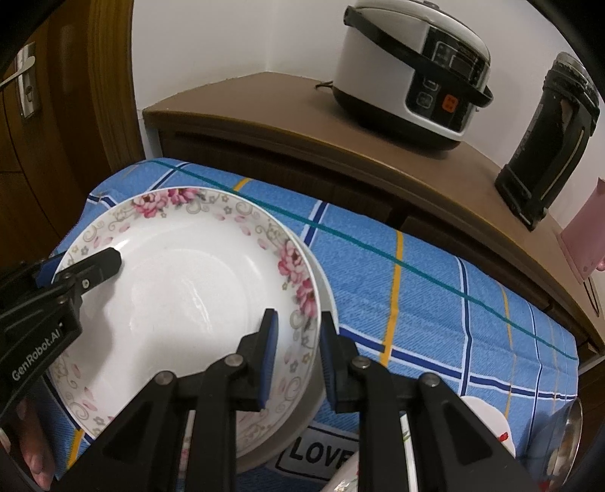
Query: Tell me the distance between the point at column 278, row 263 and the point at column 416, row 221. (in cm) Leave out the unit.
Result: 17.7
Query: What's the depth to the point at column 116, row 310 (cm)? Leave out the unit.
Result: 11.9
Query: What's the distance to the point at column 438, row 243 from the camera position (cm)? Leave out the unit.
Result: 23.4
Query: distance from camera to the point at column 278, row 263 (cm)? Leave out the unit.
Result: 14.4
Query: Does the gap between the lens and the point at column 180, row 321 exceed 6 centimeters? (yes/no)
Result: yes
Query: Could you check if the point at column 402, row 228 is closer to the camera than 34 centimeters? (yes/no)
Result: yes
